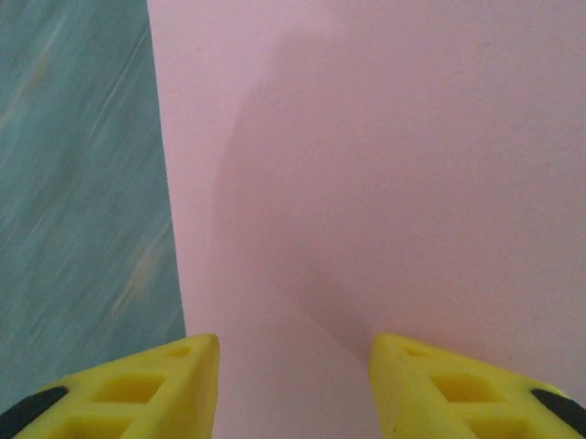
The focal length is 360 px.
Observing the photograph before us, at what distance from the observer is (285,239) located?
103 millimetres

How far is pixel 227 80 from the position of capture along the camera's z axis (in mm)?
109

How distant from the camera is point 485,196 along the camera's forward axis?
0.08 meters

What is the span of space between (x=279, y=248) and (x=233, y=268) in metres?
0.02

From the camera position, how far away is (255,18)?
4.10 inches

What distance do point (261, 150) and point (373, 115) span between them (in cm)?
3.4

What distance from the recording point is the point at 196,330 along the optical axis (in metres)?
0.12

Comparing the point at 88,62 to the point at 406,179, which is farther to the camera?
the point at 88,62

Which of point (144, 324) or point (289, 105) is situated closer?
point (289, 105)

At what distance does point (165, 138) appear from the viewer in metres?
0.12

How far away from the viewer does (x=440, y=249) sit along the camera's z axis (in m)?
0.09

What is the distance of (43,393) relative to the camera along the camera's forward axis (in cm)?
6.3

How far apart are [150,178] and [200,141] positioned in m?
0.03

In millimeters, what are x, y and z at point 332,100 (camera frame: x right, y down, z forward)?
(10, -31, 95)

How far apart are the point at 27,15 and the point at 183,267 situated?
0.434 feet

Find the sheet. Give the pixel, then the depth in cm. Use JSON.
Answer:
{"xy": [385, 155], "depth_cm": 9.0}

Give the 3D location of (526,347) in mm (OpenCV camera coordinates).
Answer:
(51, 29, 79)

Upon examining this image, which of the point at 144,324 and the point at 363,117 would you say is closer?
the point at 363,117
